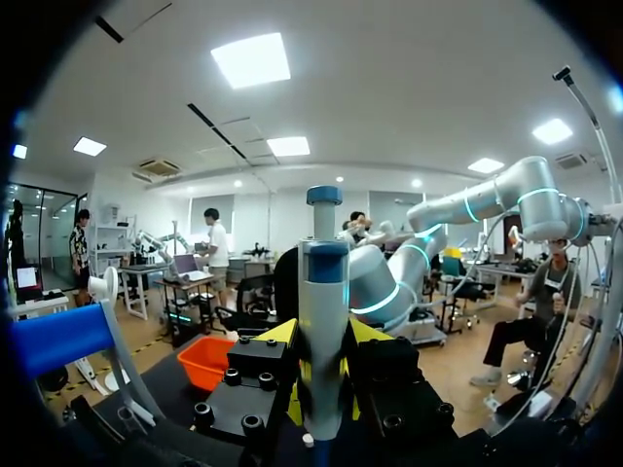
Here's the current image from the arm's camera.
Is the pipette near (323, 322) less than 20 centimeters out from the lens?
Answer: yes
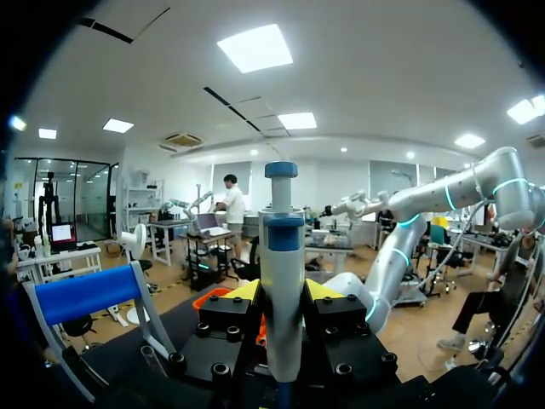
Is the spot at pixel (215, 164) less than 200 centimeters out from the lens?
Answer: no
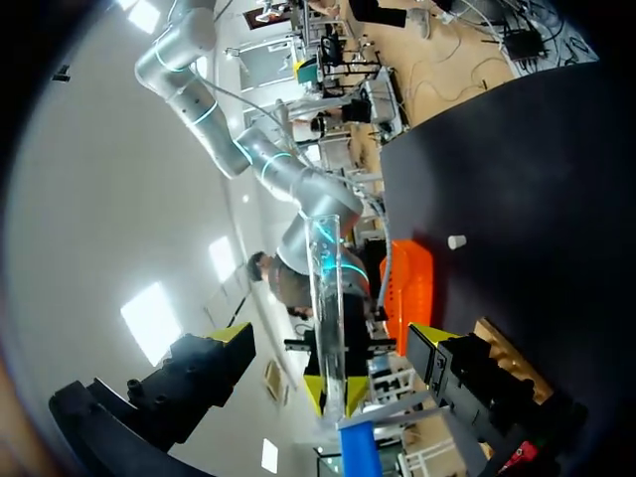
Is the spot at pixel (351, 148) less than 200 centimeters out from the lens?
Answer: no
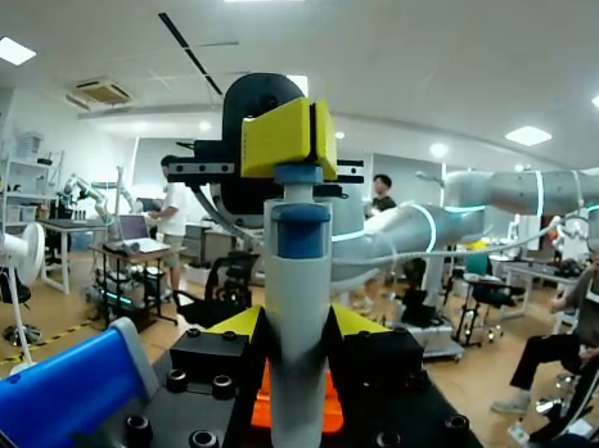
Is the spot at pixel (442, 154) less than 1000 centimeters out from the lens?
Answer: yes
